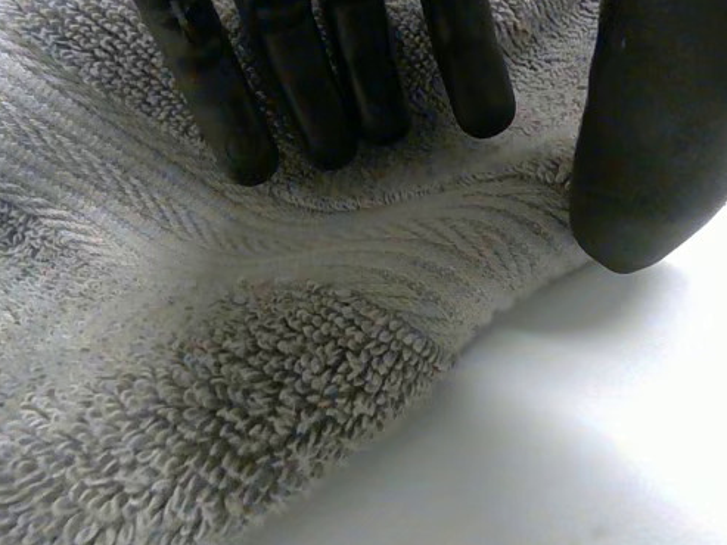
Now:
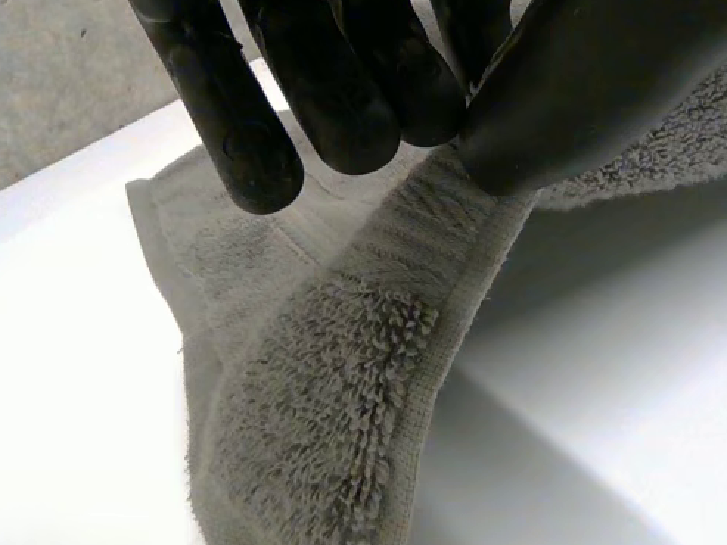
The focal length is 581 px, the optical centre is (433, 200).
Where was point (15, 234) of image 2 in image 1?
out of view
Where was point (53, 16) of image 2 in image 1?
out of view
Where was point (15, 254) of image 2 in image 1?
out of view
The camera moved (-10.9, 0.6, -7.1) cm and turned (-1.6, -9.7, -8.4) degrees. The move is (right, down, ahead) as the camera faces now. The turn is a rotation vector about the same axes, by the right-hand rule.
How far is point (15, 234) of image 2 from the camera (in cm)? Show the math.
In image 1: out of view, so can't triangulate
Estimated depth ≈ 47.0 cm
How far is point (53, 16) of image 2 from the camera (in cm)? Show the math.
In image 1: out of view, so can't triangulate
Estimated depth ≈ 56.0 cm
